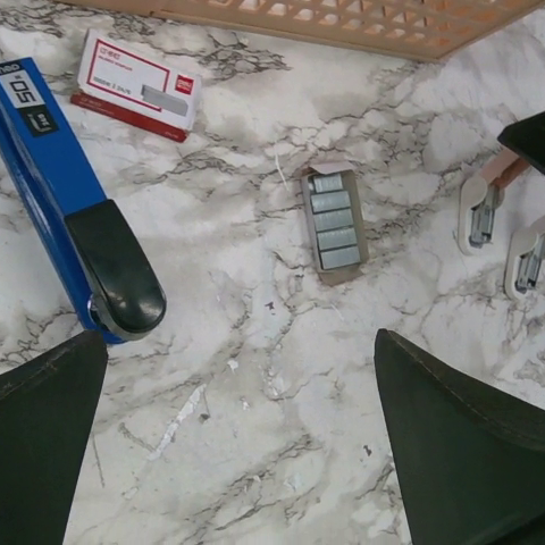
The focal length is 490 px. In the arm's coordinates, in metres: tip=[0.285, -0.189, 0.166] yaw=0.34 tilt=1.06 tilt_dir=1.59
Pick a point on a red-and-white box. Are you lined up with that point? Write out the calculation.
Red-and-white box: at (145, 93)
Spot straight below the gripper: (148, 337)
Offset right in the picture ≈ 0.006 m
Offset up in the picture ≈ 0.138 m
Picture right, in the arm's axes = (cos(yaw), sin(yaw)) = (cos(0.34), sin(0.34)) = (0.943, 0.333)
Picture up, in the arm's axes = (-sin(yaw), cos(yaw)) = (-0.333, 0.943)
Move = offset right * picture right + offset up * picture up = 0.006 * (0.943, 0.333) + 0.138 * (-0.333, 0.943) = (-0.040, 0.132) m
Target = tip + move = (0.285, -0.189) + (-0.040, 0.132) = (0.245, -0.057) m
Distance to move = sqrt((-0.040)^2 + 0.132^2) = 0.138 m
Lined up (within 0.02 m)? 0.138 >= 0.02, so no
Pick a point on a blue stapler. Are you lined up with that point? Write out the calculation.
Blue stapler: at (99, 258)
Spot straight below the gripper: (148, 337)
Offset right in the picture ≈ -0.023 m
Offset up in the picture ≈ 0.036 m
Picture right, in the arm's axes = (cos(yaw), sin(yaw)) = (cos(0.34), sin(0.34)) = (0.943, 0.333)
Picture up, in the arm's axes = (-sin(yaw), cos(yaw)) = (-0.333, 0.943)
Move = offset right * picture right + offset up * picture up = -0.023 * (0.943, 0.333) + 0.036 * (-0.333, 0.943) = (-0.034, 0.026) m
Target = tip + move = (0.285, -0.189) + (-0.034, 0.026) = (0.251, -0.163) m
Distance to move = sqrt((-0.034)^2 + 0.026^2) = 0.043 m
Lined up (within 0.02 m)? 0.043 >= 0.02, so no
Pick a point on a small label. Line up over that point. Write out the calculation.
Small label: at (185, 84)
Spot straight below the gripper: (148, 337)
Offset right in the picture ≈ 0.029 m
Offset up in the picture ≈ 0.149 m
Picture right, in the arm's axes = (cos(yaw), sin(yaw)) = (cos(0.34), sin(0.34)) = (0.943, 0.333)
Picture up, in the arm's axes = (-sin(yaw), cos(yaw)) = (-0.333, 0.943)
Move = offset right * picture right + offset up * picture up = 0.029 * (0.943, 0.333) + 0.149 * (-0.333, 0.943) = (-0.022, 0.150) m
Target = tip + move = (0.285, -0.189) + (-0.022, 0.150) = (0.263, -0.039) m
Distance to move = sqrt((-0.022)^2 + 0.150^2) = 0.152 m
Lined up before moving (within 0.02 m)? 0.152 >= 0.02, so no
